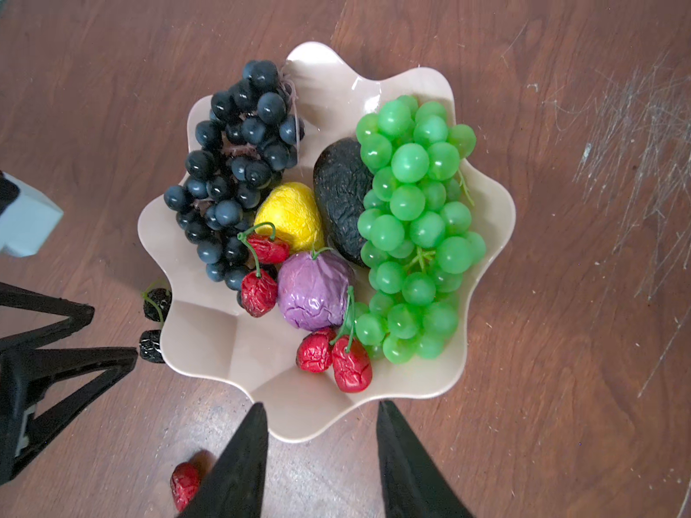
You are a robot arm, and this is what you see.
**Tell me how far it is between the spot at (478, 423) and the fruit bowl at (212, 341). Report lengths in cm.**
20

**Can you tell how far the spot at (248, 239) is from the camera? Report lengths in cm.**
20

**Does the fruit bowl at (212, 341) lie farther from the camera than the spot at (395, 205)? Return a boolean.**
True

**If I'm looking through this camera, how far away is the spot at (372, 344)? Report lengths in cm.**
18

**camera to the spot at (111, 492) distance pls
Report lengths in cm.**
25

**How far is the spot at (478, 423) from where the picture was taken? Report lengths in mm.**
222

